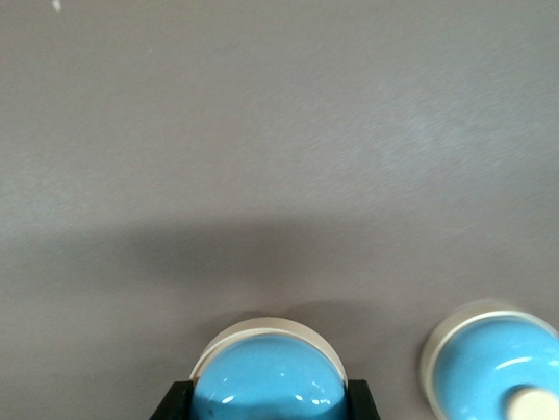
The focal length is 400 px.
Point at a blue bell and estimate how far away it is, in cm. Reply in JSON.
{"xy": [262, 412], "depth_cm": 12.5}
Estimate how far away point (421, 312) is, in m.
0.186
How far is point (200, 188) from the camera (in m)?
0.183
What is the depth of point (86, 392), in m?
0.199
